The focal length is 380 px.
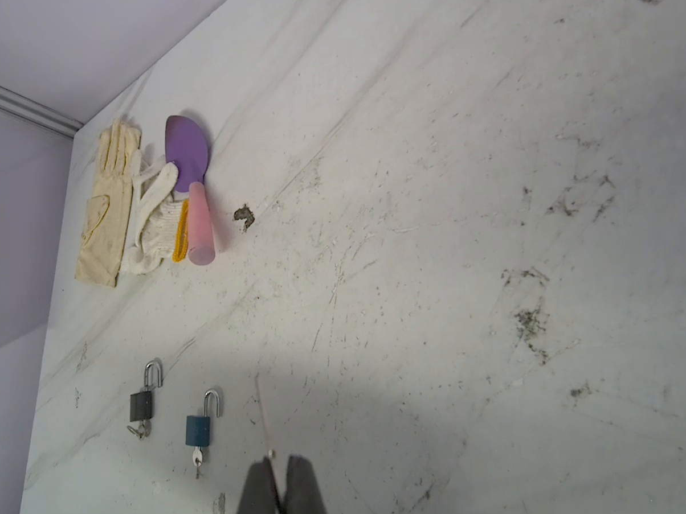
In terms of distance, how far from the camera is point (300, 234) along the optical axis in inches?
12.85

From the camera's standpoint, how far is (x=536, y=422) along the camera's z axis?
0.713 feet

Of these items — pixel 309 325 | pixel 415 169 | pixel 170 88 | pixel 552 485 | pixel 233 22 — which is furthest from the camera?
pixel 170 88

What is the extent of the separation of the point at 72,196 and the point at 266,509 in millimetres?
781

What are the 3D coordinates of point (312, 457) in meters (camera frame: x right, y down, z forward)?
(-0.024, 0.138, 0.280)

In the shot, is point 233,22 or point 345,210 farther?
point 233,22

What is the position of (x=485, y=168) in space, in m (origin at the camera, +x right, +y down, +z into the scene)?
(0.084, -0.051, 0.256)

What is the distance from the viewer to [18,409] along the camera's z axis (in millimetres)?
598

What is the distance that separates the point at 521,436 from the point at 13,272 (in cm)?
80.6

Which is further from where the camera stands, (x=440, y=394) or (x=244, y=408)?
(x=244, y=408)

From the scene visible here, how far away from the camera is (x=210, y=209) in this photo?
402 millimetres

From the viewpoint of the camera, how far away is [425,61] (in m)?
0.29

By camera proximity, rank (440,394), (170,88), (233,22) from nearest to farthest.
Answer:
(440,394), (233,22), (170,88)

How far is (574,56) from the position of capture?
0.795ft

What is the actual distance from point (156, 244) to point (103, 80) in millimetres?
387

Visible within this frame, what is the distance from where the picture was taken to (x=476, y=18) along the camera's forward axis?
27.8 cm

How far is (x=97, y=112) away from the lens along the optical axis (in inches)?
25.38

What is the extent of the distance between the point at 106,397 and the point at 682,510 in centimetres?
53.1

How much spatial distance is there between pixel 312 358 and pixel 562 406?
0.16 meters

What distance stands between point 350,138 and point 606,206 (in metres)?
0.17

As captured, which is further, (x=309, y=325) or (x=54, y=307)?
(x=54, y=307)

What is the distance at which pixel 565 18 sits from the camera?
0.814 feet

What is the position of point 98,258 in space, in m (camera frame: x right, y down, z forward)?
(-0.375, 0.002, 0.531)
